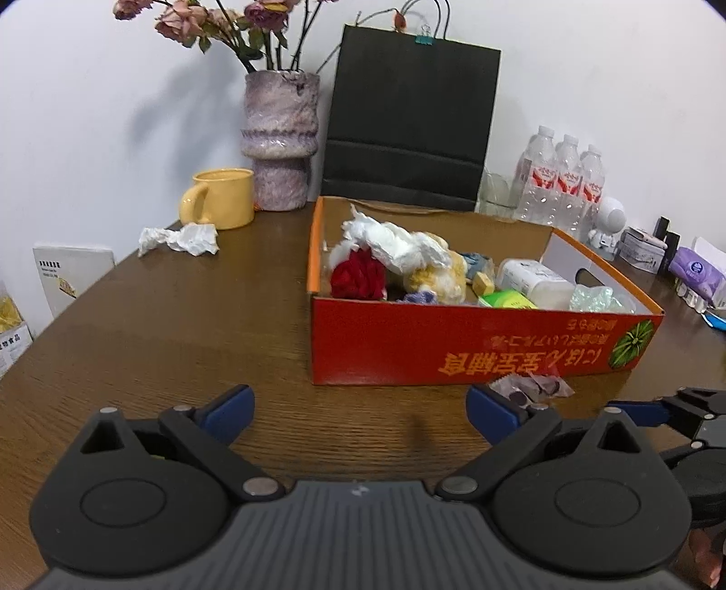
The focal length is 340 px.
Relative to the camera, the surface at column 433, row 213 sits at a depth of 40.4 cm.
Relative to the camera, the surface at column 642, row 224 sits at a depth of 62.9 cm.
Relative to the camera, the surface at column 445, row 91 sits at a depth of 44.6 cm.
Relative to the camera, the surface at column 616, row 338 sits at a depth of 23.8 cm.
